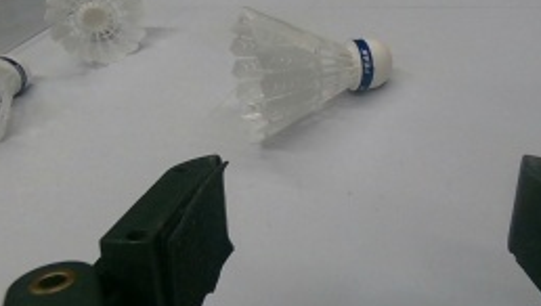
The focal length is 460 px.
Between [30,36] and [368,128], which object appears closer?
[368,128]

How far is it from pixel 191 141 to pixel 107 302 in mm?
179

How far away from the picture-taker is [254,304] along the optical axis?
15.7cm

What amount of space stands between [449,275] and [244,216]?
0.085 metres

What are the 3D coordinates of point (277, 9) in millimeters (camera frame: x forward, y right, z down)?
(353, 7, -109)

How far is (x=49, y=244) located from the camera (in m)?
0.210

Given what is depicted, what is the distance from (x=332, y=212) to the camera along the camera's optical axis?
0.590 feet

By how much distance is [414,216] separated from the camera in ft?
0.547

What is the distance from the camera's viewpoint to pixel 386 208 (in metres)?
0.174

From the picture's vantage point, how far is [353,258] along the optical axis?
6.29 inches

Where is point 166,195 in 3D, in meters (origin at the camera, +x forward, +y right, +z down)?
(0.082, -0.018, 0.008)

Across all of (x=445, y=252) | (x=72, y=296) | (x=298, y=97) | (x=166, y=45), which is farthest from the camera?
(x=166, y=45)

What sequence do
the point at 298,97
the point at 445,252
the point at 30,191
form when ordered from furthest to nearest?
1. the point at 30,191
2. the point at 298,97
3. the point at 445,252

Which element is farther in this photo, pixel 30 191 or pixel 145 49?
pixel 145 49

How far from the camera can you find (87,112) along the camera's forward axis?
29.7 cm

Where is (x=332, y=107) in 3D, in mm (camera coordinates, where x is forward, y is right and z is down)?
(235, 33, -23)

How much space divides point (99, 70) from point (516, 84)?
27.4 cm

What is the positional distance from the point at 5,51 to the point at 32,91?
0.102 meters

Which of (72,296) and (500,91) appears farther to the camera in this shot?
(500,91)

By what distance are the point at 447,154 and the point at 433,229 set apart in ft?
0.139

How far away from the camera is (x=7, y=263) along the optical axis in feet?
0.682

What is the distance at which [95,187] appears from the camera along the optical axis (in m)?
0.235

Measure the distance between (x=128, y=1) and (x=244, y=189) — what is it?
0.212 meters
